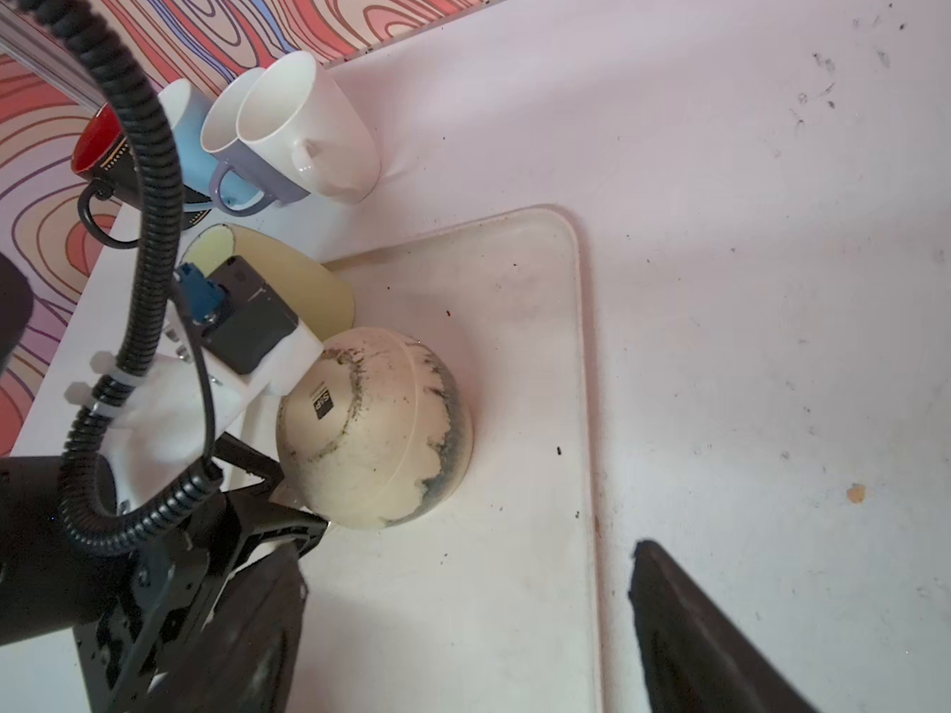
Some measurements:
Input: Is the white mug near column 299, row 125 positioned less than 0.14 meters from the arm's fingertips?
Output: No.
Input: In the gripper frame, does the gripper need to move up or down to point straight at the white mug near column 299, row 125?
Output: Up.
